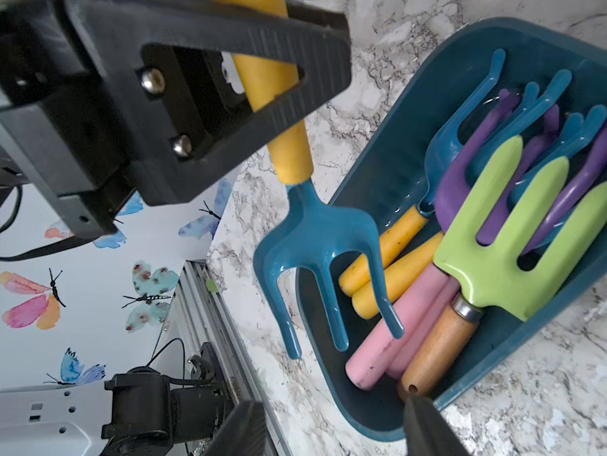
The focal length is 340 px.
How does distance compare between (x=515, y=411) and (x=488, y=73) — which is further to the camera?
(x=488, y=73)

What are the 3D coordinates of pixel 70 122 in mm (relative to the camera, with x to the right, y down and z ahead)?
(-62, -26, 94)

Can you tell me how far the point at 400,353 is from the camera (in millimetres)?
245

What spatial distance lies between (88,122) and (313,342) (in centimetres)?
21.6

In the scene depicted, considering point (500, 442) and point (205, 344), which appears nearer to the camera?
point (500, 442)

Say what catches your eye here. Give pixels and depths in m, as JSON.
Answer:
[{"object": "yellow-handled blue rake", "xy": [318, 239], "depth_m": 0.153}]

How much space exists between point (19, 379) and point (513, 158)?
841mm

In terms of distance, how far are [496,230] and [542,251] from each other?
31 mm

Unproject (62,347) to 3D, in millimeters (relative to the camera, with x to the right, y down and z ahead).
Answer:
(-452, 210, 664)

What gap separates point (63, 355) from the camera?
671 mm

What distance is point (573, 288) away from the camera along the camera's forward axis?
141 millimetres

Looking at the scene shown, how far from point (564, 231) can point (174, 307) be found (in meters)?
0.682

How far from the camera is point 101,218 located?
0.107 m

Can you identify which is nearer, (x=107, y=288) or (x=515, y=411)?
(x=515, y=411)

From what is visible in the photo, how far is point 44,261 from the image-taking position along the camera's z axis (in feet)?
1.969

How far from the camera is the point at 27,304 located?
61.2 centimetres

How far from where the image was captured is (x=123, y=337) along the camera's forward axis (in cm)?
71.7

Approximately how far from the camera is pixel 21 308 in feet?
1.995
